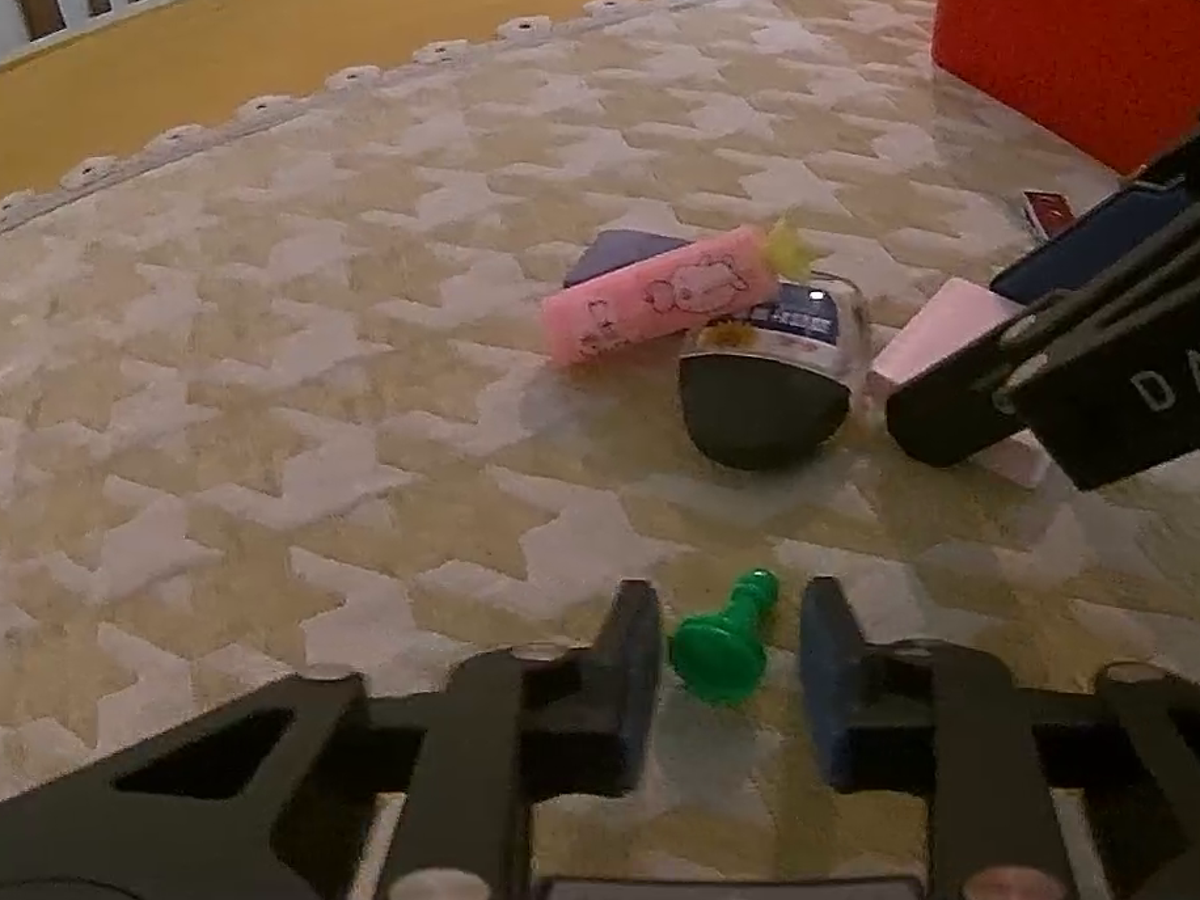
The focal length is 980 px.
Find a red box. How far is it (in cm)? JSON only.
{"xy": [1076, 39], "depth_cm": 27.7}
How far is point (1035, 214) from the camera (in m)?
0.261
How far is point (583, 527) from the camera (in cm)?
18.8
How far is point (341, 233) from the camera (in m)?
0.262
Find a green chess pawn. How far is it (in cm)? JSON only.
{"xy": [719, 654], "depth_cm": 15.2}
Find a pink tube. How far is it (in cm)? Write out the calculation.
Pixel: (705, 282)
Opposite edges: (543, 335), (772, 259)
Size in pixels = √((772 − 543)² + (335 − 259)²) = 241 px
Real size ≈ 5.3 cm
Depth = focal length × real size ÷ size in pixels = 980 × 5.3 ÷ 241 = 21.6 cm
